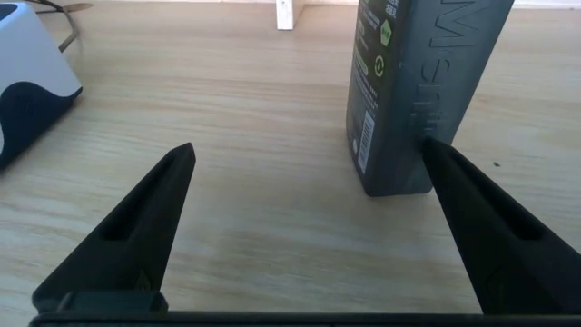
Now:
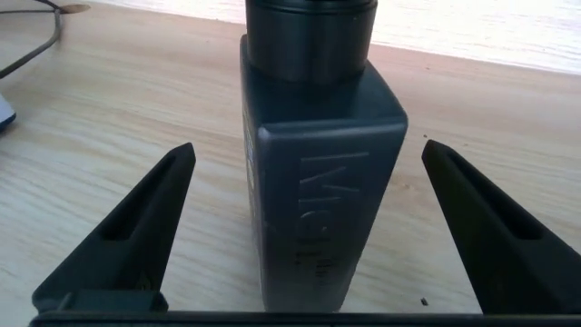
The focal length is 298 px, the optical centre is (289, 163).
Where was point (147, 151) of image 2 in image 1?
[216, 100]
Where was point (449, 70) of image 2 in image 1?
hidden
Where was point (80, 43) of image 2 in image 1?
[100, 33]
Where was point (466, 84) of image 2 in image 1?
hidden
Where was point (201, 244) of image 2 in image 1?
[302, 155]
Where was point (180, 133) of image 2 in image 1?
[238, 85]
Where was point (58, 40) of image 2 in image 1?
[78, 33]
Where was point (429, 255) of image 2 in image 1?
[489, 138]
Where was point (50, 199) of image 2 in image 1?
[150, 144]
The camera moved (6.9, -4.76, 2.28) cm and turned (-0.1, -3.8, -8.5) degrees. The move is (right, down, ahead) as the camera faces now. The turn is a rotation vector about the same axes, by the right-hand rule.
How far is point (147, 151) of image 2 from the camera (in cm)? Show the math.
In image 1: (216, 100)
Lens distortion: small
With the camera's turn undone = (216, 100) rotated by (0.1, 3.8, 8.5) degrees = (247, 92)
Disparity in x = 247 − 147 = 100 px
Pixels from centre = 247 − 289 = -42 px
Depth = (focal length × move right − pixels from centre × move ahead) / disparity = (298 × 6.9 − (-42) × 2.28) / 100 = (2056.2 − (-95.76)) / 100 = 2151.96 / 100 = 21.5 cm
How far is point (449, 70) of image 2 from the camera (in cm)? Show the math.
In image 1: hidden, so can't triangulate
Depth by eye ≈ 30.9 cm
